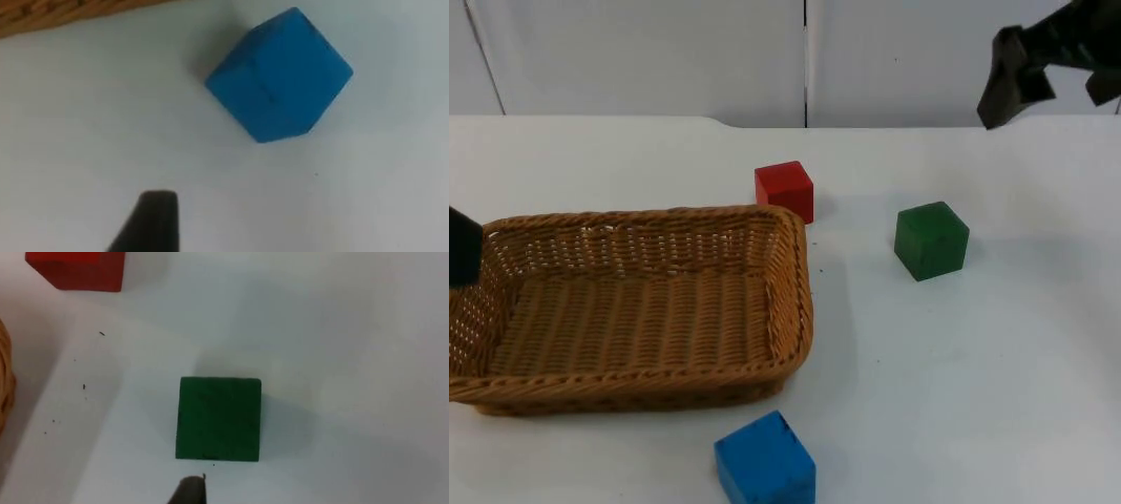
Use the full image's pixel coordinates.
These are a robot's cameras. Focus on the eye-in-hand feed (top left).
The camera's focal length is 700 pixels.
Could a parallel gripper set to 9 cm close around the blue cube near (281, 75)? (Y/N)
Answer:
Y
